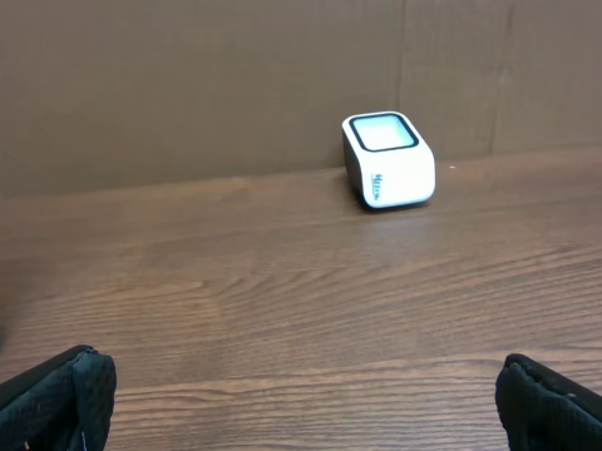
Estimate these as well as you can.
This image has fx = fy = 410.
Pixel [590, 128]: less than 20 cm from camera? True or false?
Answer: false
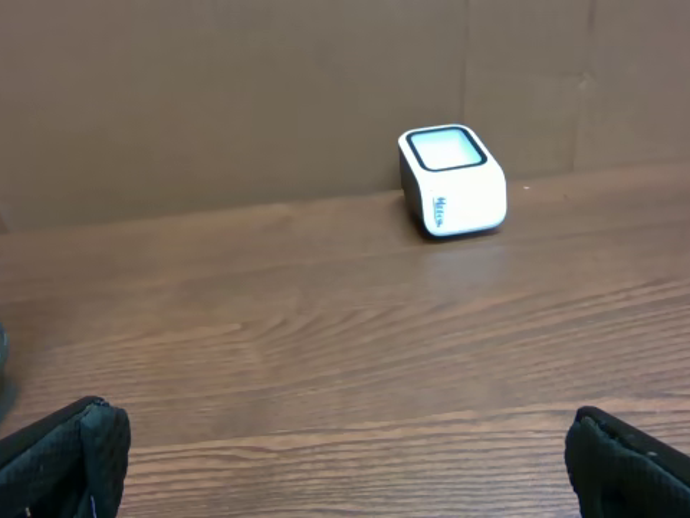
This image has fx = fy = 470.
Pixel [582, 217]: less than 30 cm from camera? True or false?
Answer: false
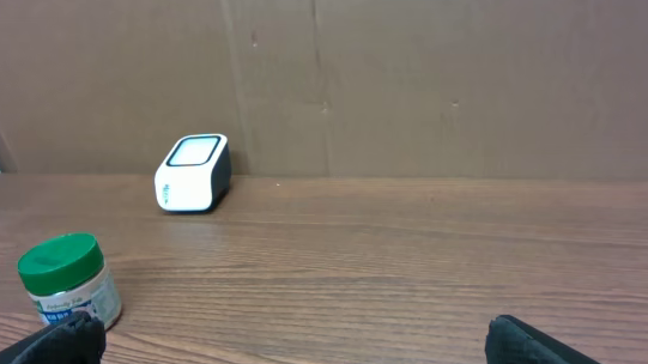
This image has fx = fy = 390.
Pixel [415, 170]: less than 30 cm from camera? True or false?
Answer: false
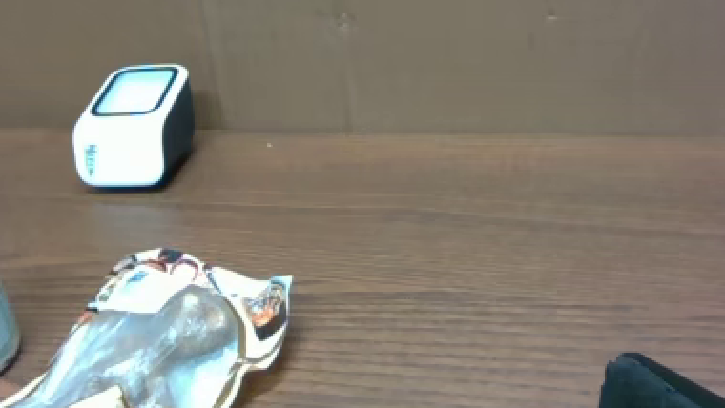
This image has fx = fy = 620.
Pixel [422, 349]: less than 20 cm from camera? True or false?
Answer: false
